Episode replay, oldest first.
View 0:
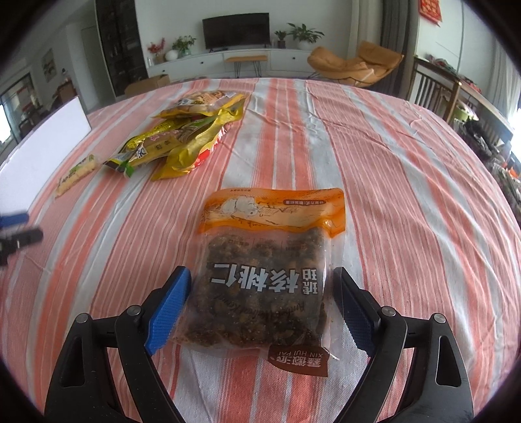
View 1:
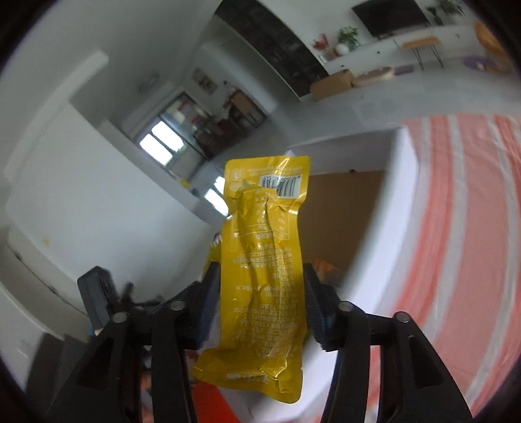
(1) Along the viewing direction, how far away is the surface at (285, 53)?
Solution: About 239.7 centimetres.
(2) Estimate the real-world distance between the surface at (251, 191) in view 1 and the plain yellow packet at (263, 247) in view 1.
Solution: About 3.7 centimetres.
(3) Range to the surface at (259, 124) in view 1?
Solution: About 391.9 centimetres.
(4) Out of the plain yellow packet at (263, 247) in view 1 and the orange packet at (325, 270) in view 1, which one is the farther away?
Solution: The orange packet.
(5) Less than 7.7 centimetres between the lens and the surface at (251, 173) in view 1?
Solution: No.
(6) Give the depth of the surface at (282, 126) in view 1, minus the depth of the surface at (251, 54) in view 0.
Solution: 94.3 centimetres.
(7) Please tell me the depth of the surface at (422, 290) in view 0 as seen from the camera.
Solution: About 10.5 centimetres.
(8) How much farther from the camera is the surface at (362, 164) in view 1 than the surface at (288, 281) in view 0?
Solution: 25.6 centimetres.
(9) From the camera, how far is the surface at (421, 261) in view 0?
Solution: About 11.9 centimetres.
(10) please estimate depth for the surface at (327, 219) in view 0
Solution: About 13.0 centimetres.
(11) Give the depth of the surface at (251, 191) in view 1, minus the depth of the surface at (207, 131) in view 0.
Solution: -6.3 centimetres.
